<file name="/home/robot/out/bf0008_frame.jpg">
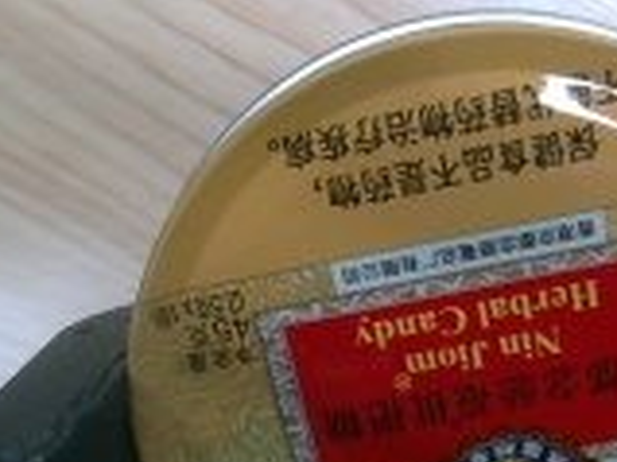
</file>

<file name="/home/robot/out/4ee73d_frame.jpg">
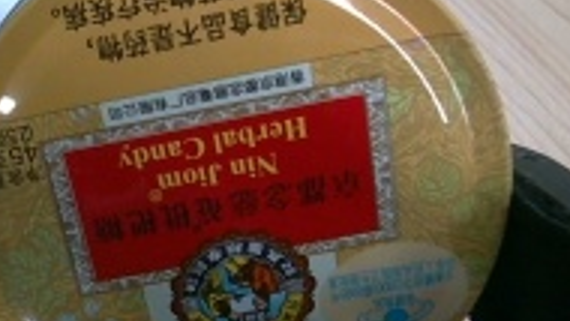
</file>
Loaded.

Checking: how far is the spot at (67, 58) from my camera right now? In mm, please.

70

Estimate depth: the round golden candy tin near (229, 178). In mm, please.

77

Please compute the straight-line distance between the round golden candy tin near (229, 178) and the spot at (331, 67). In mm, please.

17

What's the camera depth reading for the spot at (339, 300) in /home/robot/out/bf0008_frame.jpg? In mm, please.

77

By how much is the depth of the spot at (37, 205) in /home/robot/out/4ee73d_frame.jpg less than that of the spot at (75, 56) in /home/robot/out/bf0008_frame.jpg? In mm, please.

97

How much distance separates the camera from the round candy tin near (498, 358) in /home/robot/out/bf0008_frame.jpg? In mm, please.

76

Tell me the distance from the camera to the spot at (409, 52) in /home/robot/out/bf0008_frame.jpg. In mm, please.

72

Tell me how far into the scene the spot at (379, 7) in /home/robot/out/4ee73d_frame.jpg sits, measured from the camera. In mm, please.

75

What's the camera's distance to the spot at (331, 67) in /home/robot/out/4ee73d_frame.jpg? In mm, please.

76

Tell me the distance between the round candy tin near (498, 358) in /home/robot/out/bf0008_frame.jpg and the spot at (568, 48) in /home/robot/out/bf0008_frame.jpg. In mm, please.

28

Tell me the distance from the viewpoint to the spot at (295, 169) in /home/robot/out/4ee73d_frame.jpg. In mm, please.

79

